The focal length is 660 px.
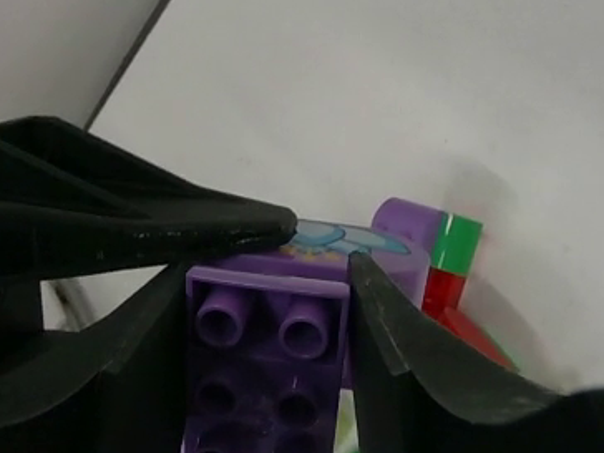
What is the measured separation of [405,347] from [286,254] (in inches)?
2.70

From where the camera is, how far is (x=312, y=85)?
50.7 cm

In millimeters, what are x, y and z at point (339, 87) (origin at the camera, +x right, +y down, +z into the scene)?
(28, -106, 493)

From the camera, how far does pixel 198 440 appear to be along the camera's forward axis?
134 millimetres

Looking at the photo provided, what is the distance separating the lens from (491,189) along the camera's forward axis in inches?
16.12

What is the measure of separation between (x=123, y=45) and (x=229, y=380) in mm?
682

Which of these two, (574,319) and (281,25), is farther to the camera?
(281,25)

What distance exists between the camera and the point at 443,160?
0.43m

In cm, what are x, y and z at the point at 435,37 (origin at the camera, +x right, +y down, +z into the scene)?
(9.3, -13.2, 45.0)

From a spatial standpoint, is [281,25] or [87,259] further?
[281,25]

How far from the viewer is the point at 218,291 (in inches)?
4.99

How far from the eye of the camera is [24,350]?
187 mm

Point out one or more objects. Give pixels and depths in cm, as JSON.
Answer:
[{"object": "purple two-by-four brick", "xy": [267, 420], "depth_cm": 13.3}]

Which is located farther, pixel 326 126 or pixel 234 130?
pixel 234 130

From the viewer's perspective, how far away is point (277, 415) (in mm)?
129

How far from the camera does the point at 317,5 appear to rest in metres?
0.52

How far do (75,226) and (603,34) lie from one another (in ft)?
1.16

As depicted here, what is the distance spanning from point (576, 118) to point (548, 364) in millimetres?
144
